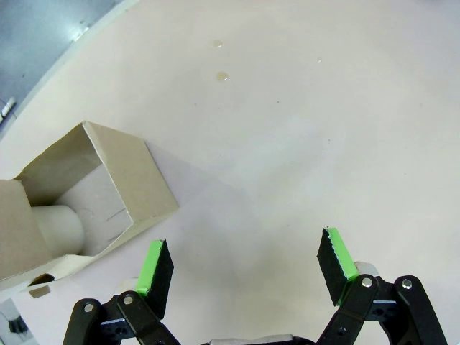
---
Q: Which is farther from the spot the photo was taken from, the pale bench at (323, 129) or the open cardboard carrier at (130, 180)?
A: The pale bench.
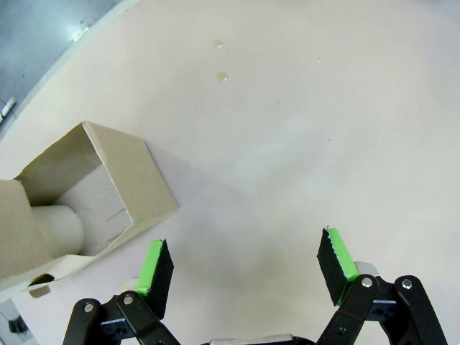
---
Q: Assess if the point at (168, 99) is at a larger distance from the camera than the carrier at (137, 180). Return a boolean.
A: True
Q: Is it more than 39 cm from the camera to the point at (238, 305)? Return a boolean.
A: False
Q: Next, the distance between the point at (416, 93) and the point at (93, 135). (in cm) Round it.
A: Roughly 30 cm in a straight line.
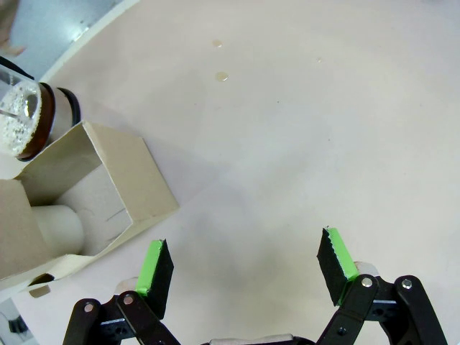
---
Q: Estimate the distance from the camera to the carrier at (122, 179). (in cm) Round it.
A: Approximately 17 cm.
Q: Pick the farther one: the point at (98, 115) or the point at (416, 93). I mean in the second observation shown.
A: The point at (98, 115) is more distant.
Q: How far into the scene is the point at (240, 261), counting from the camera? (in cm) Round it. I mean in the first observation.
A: I'd estimate 24 cm.
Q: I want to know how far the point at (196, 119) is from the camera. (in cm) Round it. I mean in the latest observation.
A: About 25 cm from the camera.
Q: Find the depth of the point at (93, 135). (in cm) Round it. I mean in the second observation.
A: Somewhere near 16 cm.
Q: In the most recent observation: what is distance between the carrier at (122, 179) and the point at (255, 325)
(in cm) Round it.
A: That's roughly 19 cm.
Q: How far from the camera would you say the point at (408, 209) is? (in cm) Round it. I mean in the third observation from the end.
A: Depth: 22 cm.
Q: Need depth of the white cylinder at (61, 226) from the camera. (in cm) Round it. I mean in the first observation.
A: Close to 22 cm.
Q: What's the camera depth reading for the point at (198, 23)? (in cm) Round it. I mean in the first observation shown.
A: Looks like 26 cm.
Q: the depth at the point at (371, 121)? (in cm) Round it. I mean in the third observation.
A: About 23 cm.
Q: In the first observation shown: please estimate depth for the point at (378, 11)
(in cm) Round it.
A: 23 cm or so.
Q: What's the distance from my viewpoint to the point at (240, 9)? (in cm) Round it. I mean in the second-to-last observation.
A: 25 cm, roughly.
